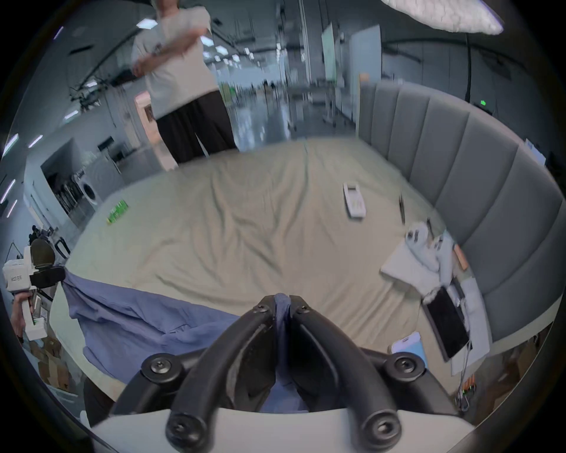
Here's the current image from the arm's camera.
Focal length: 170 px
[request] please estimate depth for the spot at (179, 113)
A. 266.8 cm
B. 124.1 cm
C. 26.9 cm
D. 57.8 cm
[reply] D. 57.8 cm
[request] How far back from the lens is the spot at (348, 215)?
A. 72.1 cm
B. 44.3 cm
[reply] B. 44.3 cm
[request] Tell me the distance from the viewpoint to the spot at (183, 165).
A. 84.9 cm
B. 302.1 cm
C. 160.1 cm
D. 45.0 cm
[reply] A. 84.9 cm
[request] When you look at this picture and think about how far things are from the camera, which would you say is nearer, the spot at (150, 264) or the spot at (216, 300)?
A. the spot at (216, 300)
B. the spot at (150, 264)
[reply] A. the spot at (216, 300)
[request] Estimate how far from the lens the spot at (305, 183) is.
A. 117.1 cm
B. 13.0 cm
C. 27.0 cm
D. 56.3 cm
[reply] D. 56.3 cm
